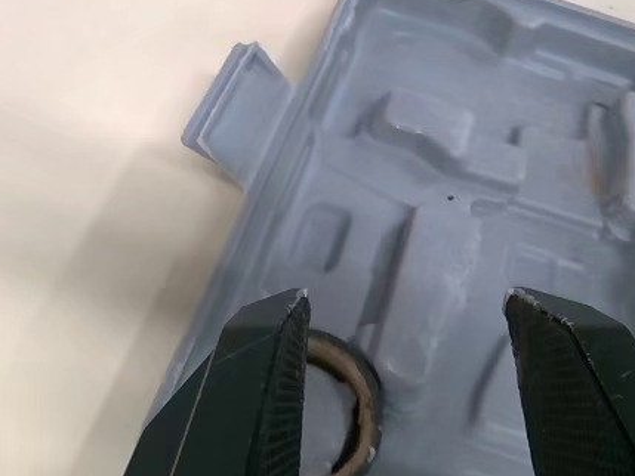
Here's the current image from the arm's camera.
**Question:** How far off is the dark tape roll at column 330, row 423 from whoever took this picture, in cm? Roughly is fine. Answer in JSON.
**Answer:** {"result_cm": 13}

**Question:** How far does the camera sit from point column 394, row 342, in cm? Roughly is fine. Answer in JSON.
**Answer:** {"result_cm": 14}

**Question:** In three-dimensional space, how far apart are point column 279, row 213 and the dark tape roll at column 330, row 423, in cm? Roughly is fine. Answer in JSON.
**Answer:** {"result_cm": 6}

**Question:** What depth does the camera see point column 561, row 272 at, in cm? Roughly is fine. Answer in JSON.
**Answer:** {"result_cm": 16}

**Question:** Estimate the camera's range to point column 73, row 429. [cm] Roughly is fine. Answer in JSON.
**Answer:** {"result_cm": 14}

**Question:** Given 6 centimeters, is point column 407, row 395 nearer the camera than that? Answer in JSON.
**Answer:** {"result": false}

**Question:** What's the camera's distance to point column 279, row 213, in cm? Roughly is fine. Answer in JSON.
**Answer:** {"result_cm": 16}

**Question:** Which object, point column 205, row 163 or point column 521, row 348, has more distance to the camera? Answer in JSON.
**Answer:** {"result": "point column 205, row 163"}

